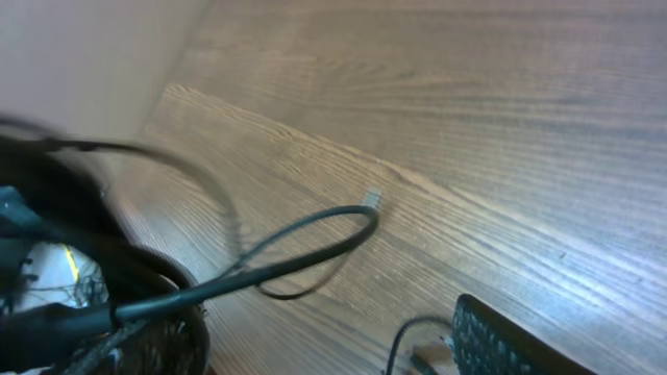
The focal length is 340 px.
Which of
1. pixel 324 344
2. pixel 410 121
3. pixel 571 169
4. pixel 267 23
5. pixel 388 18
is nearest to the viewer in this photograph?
pixel 571 169

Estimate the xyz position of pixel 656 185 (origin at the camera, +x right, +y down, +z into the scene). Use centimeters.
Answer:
(25.2, 0.0, 25.9)

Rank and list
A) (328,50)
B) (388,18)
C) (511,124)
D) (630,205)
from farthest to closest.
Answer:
(328,50), (388,18), (511,124), (630,205)

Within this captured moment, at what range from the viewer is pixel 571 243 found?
27.7cm

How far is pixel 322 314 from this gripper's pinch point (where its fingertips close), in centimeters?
31.1

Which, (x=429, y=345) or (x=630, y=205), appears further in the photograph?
(x=429, y=345)

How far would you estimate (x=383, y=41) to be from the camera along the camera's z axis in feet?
1.546

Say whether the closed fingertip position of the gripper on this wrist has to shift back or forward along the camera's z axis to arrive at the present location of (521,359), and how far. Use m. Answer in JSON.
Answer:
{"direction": "back", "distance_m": 0.032}

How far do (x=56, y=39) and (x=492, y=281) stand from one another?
88.4cm

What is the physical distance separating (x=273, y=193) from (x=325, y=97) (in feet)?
0.525

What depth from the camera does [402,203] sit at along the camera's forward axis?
1.228 ft

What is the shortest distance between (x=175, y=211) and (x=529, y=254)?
1.869ft

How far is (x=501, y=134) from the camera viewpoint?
33.8 centimetres

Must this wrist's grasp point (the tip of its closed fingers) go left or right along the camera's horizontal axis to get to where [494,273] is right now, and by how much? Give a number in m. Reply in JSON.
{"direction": "right", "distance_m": 0.147}

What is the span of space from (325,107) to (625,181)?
0.348 meters

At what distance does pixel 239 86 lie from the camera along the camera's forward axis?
25.24 inches

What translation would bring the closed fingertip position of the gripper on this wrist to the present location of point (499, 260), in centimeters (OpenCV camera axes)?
(15.2, 3.3, 20.8)

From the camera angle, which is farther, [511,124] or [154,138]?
[154,138]

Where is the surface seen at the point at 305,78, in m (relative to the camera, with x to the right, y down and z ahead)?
(-0.039, -0.171, 0.538)

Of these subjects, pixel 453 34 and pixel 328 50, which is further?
pixel 328 50

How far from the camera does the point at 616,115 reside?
0.289 m

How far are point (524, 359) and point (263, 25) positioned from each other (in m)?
0.720

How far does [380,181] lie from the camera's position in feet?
1.309

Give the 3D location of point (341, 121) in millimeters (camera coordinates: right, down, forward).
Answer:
(15, -89, 466)

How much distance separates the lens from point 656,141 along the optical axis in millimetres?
268

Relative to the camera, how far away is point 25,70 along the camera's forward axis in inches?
26.14

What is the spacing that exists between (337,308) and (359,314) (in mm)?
28
